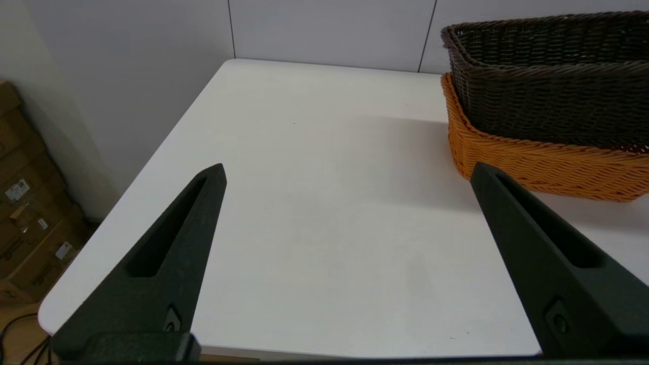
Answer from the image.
In terms of distance to the camera, between the spot at pixel 121,172 and the spot at pixel 307,208 the larger belongs to the spot at pixel 121,172.
In terms of distance to the camera, between the spot at pixel 508,124 and the spot at pixel 157,132 the larger belongs to the spot at pixel 157,132.
In terms of distance to the camera, between the spot at pixel 544,28 and the spot at pixel 158,285 the larger belongs to the spot at pixel 544,28.
The spot at pixel 347,218 lies at roughly 0.383 m from the camera.
A string stretched from the spot at pixel 158,285 to the spot at pixel 157,132 would measure 0.881 m.
A string stretched from the spot at pixel 347,218 to the spot at pixel 544,28 would measure 0.402 m.
The distance of the spot at pixel 508,124 from the spot at pixel 307,208 is about 0.259 m.
